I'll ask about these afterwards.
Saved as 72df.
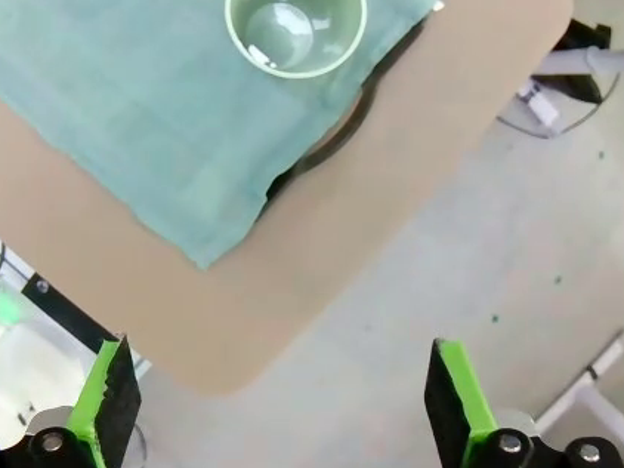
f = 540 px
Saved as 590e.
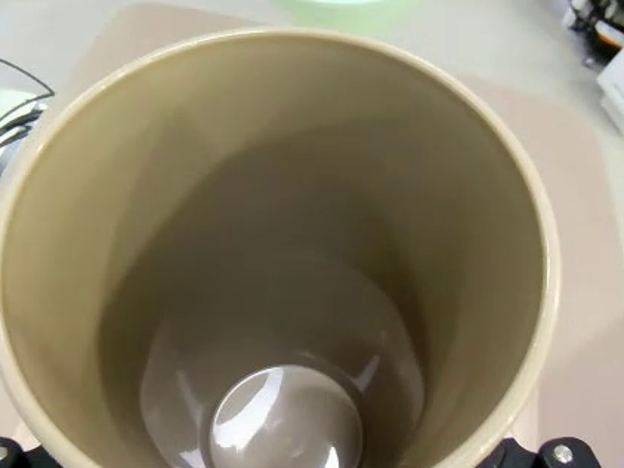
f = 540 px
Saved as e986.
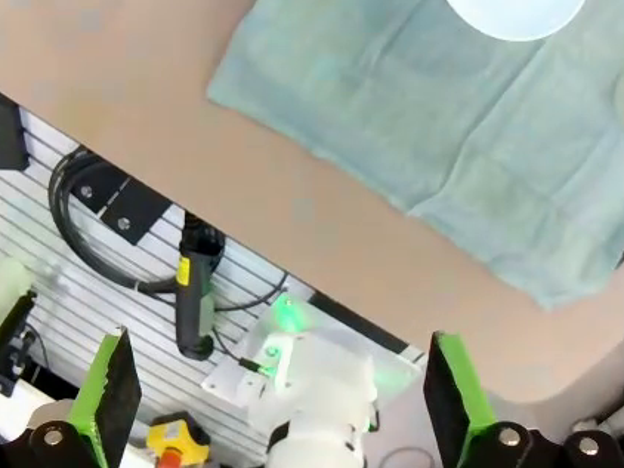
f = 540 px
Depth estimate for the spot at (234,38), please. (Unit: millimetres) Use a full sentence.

The spot at (234,38) lies at roughly 378 mm from the camera.

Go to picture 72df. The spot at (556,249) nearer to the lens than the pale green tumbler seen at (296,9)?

No

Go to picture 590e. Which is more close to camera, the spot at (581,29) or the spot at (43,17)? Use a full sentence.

Between the spot at (581,29) and the spot at (43,17), the one closer to the camera is the spot at (43,17).

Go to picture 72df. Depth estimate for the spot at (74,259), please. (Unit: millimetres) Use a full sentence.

In camera coordinates, the spot at (74,259) has a depth of 498 mm.

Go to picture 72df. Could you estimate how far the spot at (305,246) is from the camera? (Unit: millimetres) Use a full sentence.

From where the picture was taken, the spot at (305,246) is about 520 mm away.

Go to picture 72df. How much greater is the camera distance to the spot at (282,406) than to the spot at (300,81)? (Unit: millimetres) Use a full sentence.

The additional distance from the camera to the spot at (282,406), beyond the spot at (300,81), is 1105 mm.

